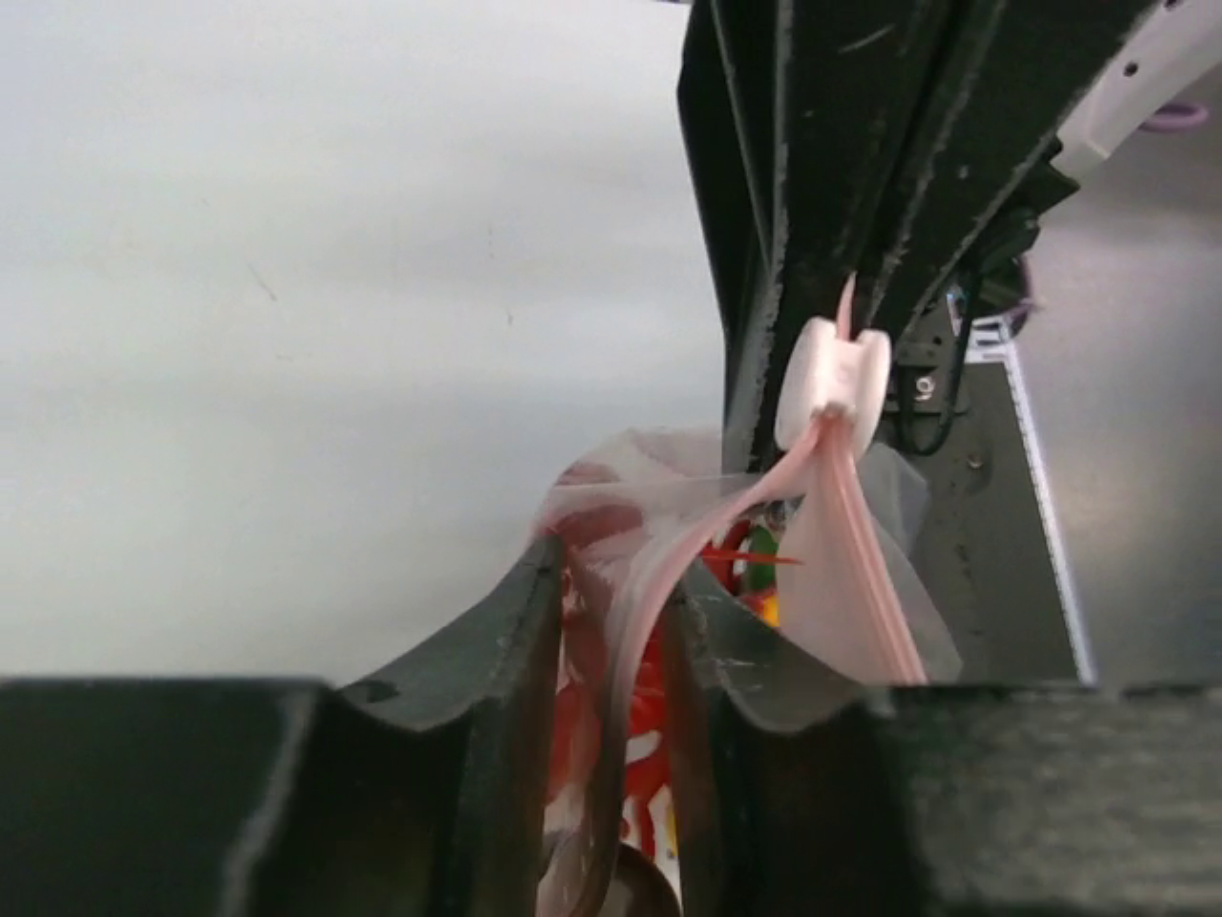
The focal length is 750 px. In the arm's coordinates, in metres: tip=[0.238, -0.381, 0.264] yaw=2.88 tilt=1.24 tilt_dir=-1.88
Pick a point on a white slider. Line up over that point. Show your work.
White slider: pixel (833, 383)
Spot straight below the gripper: (546, 669)
Offset right in the image ≈ 0.018 m
Offset up in the image ≈ 0.005 m
Image right, in the arm's axes = (cos(yaw), sin(yaw)) = (cos(2.88), sin(2.88)) = (-0.966, 0.259)
Image up, in the arm's axes = (-sin(yaw), cos(yaw)) = (-0.259, -0.966)
Move = offset right · image right + offset up · image up = 0.018 · (-0.966, 0.259) + 0.005 · (-0.259, -0.966) = (-0.019, 0.000) m
Goal = tip + move = (0.238, -0.381) + (-0.019, 0.000) = (0.219, -0.381) m
Distance to move = √((-0.019)² + 0.000²) = 0.019 m
Lined up to begin with (within 0.02 m)? 0.019 < 0.02, so yes
